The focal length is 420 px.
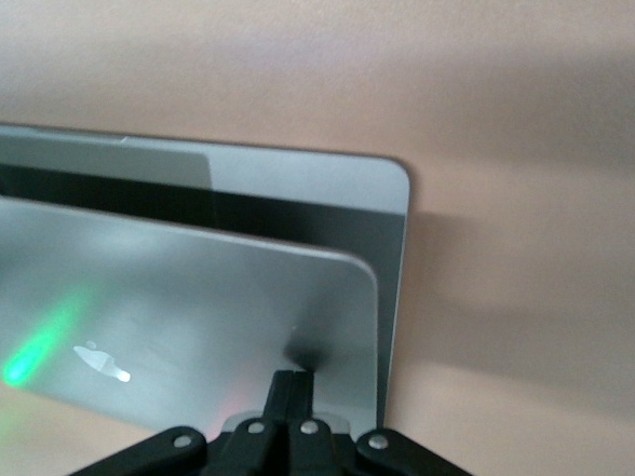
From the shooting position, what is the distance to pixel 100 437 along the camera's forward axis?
30.6 centimetres

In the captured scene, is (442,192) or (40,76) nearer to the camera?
(442,192)

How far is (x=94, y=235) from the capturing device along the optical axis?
16.7 centimetres

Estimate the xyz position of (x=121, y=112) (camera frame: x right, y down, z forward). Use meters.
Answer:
(-0.089, -0.057, 0.190)

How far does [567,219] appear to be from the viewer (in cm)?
15.1

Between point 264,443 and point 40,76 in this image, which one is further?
point 40,76

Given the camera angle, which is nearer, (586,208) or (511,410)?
(586,208)

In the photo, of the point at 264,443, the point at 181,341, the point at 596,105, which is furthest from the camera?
the point at 181,341

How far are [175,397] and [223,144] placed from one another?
0.479 ft

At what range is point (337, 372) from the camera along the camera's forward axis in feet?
0.56

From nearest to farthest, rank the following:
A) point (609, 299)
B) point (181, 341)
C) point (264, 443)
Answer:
1. point (264, 443)
2. point (609, 299)
3. point (181, 341)

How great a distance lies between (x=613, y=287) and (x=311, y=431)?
0.417 ft

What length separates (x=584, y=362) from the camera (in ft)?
0.57

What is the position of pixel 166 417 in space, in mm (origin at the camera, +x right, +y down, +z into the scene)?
(-92, 110, 254)

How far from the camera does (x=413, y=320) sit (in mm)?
191

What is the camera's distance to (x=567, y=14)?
125 mm

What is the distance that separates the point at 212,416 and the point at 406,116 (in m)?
0.19

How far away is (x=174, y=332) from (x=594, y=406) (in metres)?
0.19

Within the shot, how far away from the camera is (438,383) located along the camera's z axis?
0.20m

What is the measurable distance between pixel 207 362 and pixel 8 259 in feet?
0.35

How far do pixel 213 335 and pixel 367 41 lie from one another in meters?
0.13

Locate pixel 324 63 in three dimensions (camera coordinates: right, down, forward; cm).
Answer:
(0.3, -6.4, 15.3)

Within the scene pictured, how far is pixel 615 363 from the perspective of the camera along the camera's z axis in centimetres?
17.0
